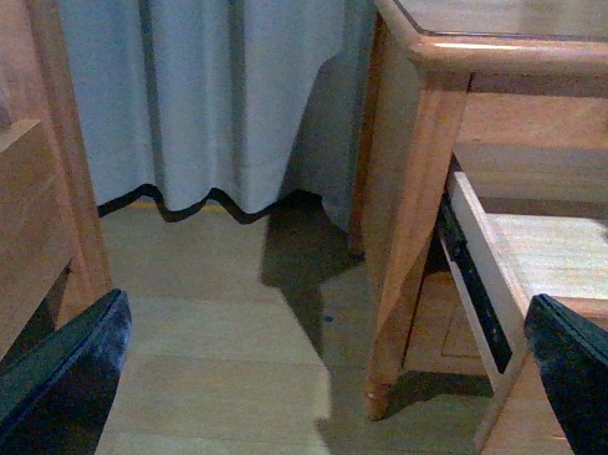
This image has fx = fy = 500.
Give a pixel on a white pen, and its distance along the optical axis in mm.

This photo doesn't show any white pen.

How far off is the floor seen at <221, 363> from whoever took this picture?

Close to 699mm.

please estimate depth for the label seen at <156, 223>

I don't see a label.

